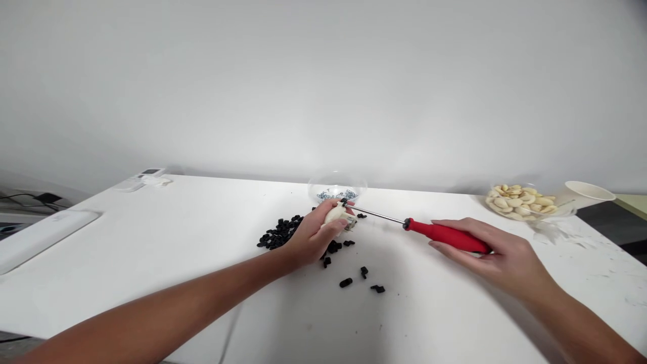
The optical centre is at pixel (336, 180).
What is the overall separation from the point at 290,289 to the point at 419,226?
234 mm

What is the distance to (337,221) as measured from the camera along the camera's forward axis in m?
0.236

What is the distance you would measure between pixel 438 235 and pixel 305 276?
0.228 meters

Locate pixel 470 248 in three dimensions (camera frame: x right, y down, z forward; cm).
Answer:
(18.6, 12.6, 22.1)

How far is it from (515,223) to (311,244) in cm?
44.7

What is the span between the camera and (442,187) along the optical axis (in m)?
0.511

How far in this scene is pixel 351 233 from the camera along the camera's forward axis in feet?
1.064

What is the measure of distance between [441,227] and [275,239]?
29.1 cm

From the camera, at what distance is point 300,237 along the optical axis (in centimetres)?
23.9

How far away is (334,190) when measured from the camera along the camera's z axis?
429mm

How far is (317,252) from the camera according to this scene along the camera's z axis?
0.227 m

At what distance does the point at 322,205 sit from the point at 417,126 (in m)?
0.448

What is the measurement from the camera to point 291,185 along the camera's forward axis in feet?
1.493

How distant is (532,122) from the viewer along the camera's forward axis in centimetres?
45.0

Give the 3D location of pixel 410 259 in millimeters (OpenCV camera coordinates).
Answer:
(132, 189, 284)

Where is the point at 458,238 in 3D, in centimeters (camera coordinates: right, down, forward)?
(17.1, 10.9, 22.3)

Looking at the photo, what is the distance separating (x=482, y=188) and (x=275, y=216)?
24.69 inches

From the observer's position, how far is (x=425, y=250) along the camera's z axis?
299 mm
